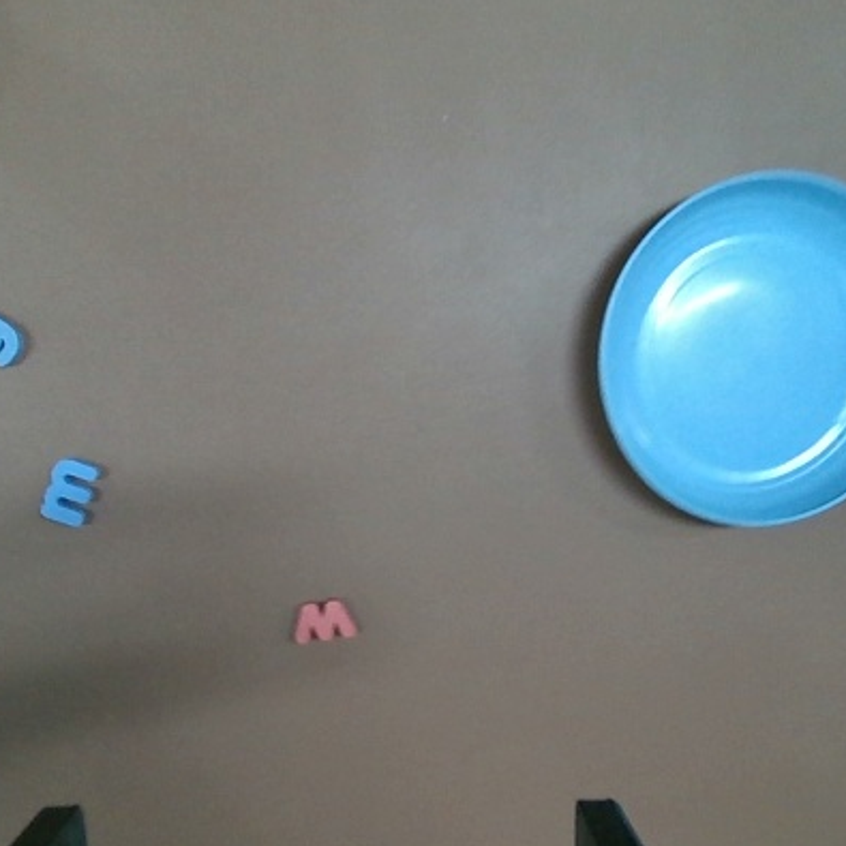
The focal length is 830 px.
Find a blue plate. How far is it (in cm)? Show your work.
Position in the image: (767, 348)
Edges: (766, 172), (766, 525)
Span in the image = 525 - 172 = 353 px
Physical span ≈ 19.9 cm
Distance = focal length × physical span / span in the image = 830 × 19.9 / 353 = 46.8 cm
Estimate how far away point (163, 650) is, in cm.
49.5
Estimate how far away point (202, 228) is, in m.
0.459
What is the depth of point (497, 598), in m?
0.506
